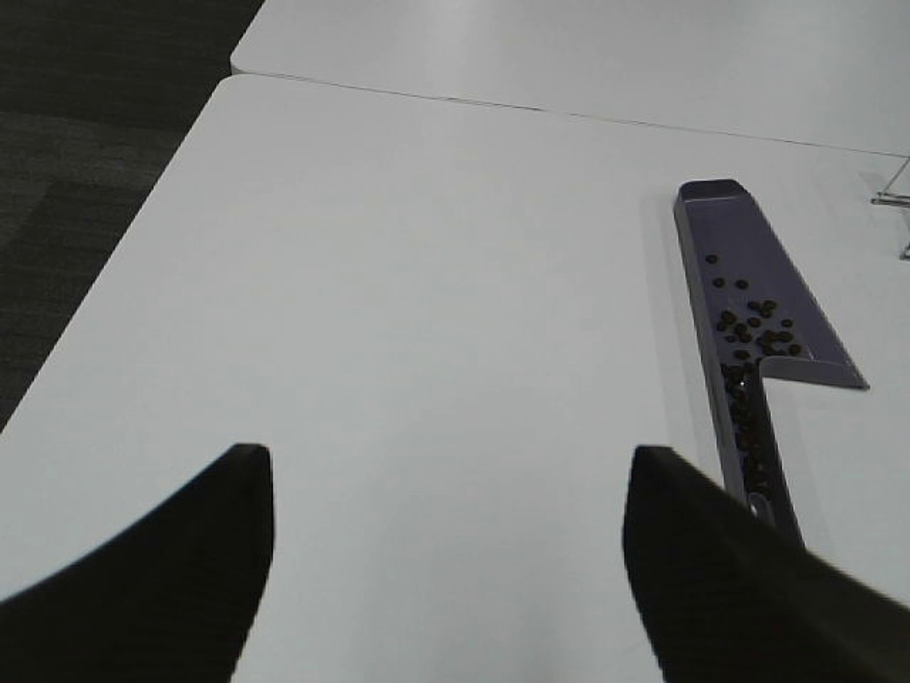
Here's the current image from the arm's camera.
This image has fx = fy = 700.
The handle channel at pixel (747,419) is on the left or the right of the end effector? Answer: right
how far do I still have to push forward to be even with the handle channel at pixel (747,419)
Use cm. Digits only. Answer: 27.3
